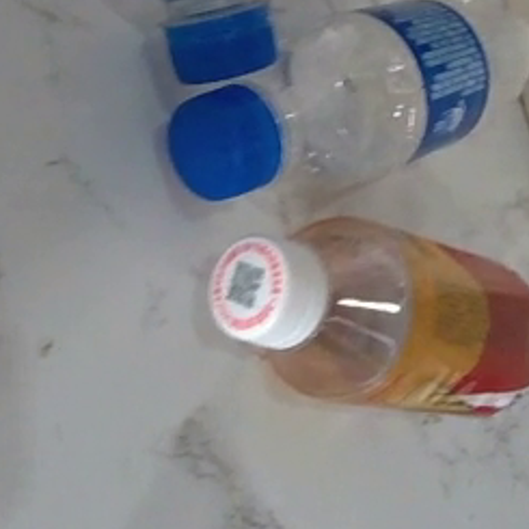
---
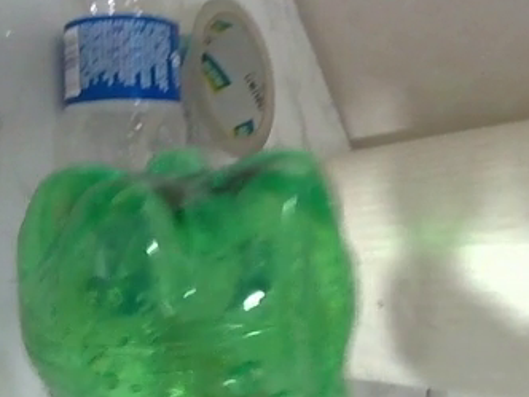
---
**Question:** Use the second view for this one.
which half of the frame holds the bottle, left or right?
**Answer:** left

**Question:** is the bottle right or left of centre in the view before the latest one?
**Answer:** right

